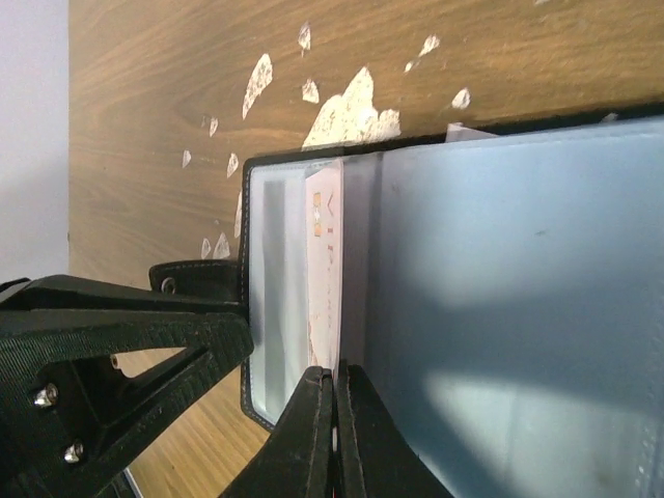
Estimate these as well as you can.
Looking at this photo, would you say the spot at pixel 210,73 is nearer to the camera than the spot at pixel 548,463?
1) No 2) Yes
1
Distance, the spot at pixel 118,180 to the spot at pixel 387,285?
1) 0.29 meters 2) 0.56 meters
1
Tell me how far it is between the spot at pixel 248,338 and the spot at pixel 169,68.
1) 0.17 meters 2) 0.08 meters 3) 0.04 meters 4) 0.02 meters
1
Say how much deeper the spot at pixel 118,180 sits than the spot at pixel 327,216.
1) 0.21 meters 2) 0.36 meters
1
What is the range offset of the spot at pixel 169,68 behind the spot at pixel 387,285?
1) 0.13 meters 2) 0.04 meters 3) 0.07 meters
1
